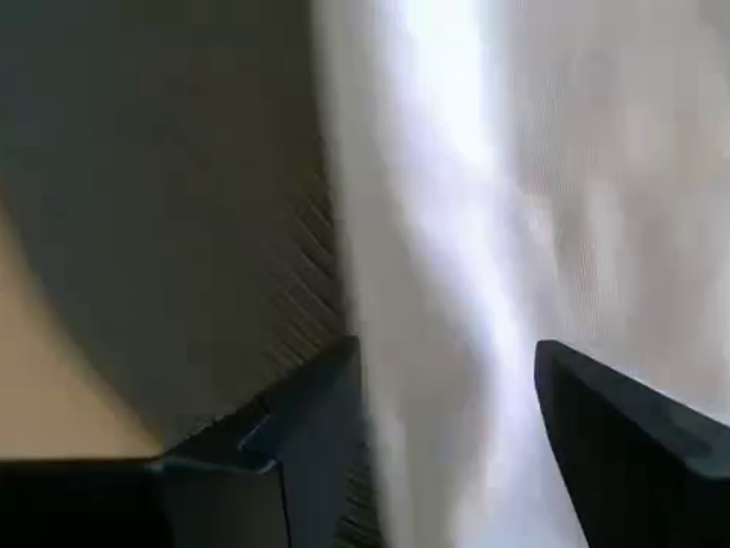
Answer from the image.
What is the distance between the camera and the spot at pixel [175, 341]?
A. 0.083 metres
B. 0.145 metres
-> B
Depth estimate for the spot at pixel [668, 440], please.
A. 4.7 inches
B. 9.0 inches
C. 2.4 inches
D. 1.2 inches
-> C
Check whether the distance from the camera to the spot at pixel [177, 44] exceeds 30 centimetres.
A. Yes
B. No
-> B
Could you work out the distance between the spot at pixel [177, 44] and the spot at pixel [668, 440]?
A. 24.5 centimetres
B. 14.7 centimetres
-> B
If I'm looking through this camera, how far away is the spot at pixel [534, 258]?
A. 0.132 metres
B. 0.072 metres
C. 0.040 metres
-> A
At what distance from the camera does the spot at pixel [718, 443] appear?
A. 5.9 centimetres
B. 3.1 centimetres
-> A
